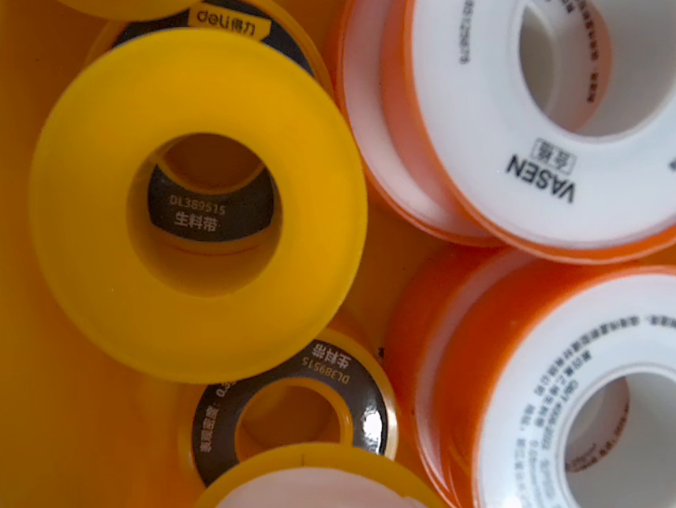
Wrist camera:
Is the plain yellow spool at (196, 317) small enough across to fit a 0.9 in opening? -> no
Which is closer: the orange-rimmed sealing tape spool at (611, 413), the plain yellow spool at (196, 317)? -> the plain yellow spool
